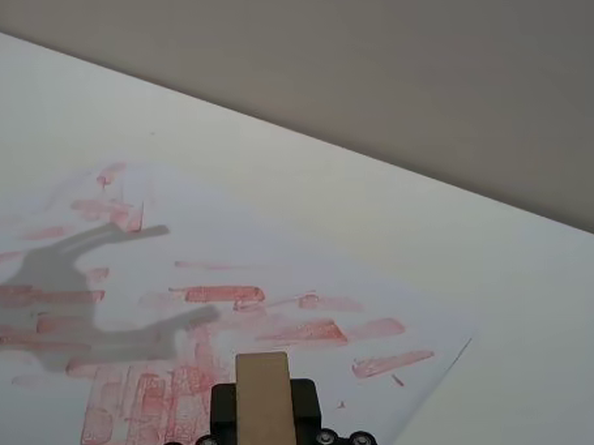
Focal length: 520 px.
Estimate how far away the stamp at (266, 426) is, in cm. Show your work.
Physical size: about 1.7 cm
Edge pixels: (236, 428), (293, 426)
Size in pixels = sqrt((293 - 236)^2 + (428 - 426)^2) = 57 px
Depth = focal length * physical size / size in pixels = 520 * 1.7 / 57 = 15.5 cm
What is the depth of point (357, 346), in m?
0.257
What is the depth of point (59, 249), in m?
0.316
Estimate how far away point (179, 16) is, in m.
0.494
